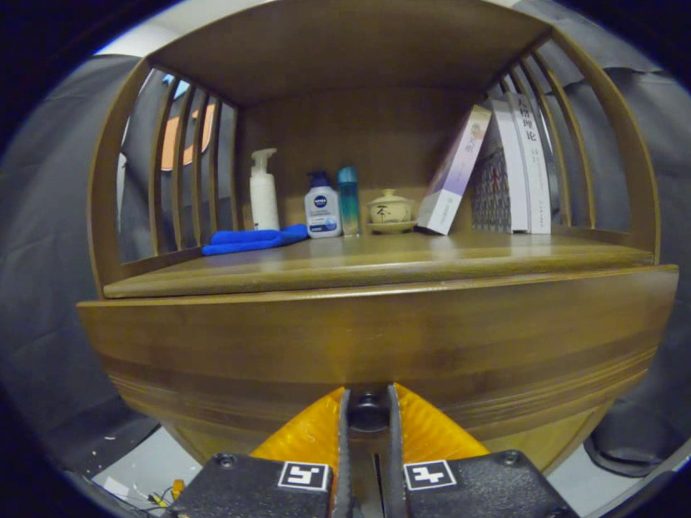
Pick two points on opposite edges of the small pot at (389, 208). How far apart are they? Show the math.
Actual size ≈ 7.1 cm
Edges: (368, 206), (412, 206)
Apparent size = 412 - 368 = 44 px
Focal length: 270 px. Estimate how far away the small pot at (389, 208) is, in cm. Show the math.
Distance = focal length · actual size / apparent size = 270 · 7.1 / 44 = 43.6 cm
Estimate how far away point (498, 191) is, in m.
0.337
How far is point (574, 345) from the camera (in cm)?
14.2
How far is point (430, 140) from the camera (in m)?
0.442
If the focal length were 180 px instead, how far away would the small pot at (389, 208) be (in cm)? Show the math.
Distance = focal length · actual size / apparent size = 180 · 7.1 / 44 = 29.0 cm
